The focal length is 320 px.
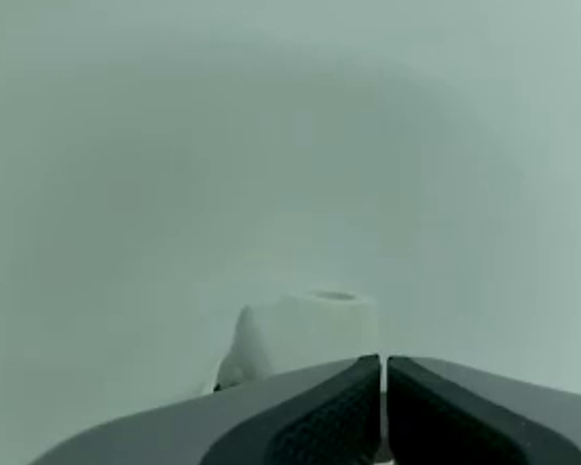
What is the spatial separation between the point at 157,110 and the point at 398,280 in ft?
0.902

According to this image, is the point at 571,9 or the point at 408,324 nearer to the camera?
the point at 408,324

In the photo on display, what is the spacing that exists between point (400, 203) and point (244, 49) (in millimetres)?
219

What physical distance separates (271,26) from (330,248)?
9.23 inches

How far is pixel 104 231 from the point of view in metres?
0.276

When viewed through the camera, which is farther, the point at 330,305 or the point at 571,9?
the point at 571,9

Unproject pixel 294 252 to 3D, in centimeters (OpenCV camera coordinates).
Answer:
(0.3, 1.8, 28.6)

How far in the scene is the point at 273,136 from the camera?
0.957 ft

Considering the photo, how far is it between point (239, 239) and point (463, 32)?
1.204 ft

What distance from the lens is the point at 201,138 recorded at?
0.287m

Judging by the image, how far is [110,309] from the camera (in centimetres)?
27.2

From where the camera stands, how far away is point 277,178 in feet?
0.950

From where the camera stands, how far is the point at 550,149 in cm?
31.8

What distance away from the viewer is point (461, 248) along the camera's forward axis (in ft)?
0.979

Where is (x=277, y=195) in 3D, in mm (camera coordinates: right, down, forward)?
(-12, -33, 288)

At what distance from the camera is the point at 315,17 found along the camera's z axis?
0.996 feet

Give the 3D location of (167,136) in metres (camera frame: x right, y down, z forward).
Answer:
(-0.112, -0.084, 0.285)

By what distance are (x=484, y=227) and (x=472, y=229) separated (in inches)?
0.71

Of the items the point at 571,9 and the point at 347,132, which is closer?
the point at 347,132

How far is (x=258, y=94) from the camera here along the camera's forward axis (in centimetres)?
29.4

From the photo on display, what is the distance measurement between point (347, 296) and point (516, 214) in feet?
0.733
